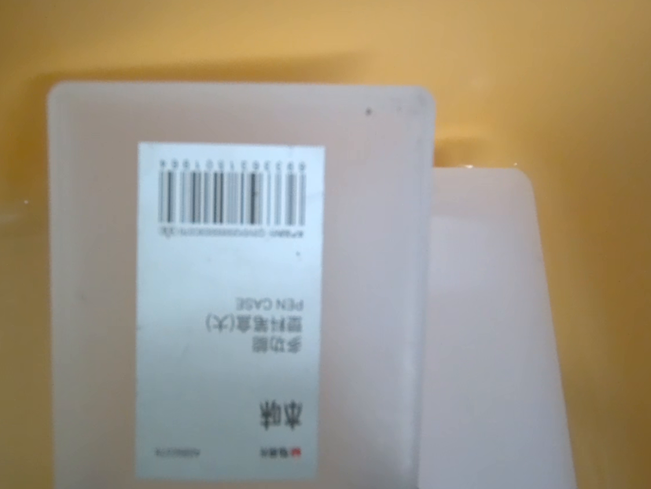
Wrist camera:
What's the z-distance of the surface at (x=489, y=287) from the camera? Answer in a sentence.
Measured from the camera, the surface at (x=489, y=287) is 0.127 m away.
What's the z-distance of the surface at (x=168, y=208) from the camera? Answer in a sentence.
Measured from the camera, the surface at (x=168, y=208) is 0.061 m away.
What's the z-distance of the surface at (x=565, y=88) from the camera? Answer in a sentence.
Measured from the camera, the surface at (x=565, y=88) is 0.123 m away.
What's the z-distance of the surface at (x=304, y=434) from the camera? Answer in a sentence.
Measured from the camera, the surface at (x=304, y=434) is 0.066 m away.
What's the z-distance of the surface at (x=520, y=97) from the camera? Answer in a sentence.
Measured from the camera, the surface at (x=520, y=97) is 0.122 m away.
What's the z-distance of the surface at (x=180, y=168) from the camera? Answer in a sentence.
Measured from the camera, the surface at (x=180, y=168) is 0.062 m away.
